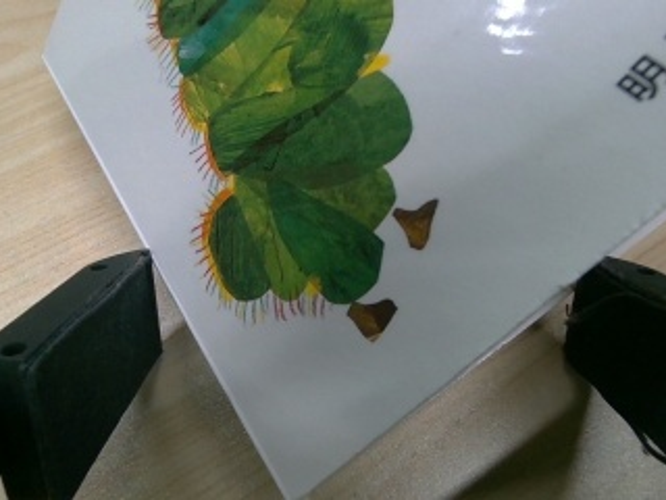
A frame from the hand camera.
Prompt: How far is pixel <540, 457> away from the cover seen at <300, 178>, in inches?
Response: I'd say 2.8 in.

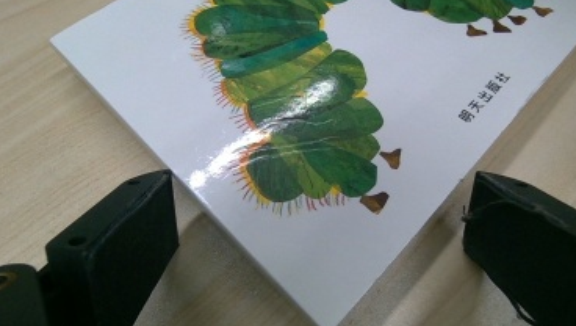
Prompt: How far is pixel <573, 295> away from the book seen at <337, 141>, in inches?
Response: I'd say 2.3 in.

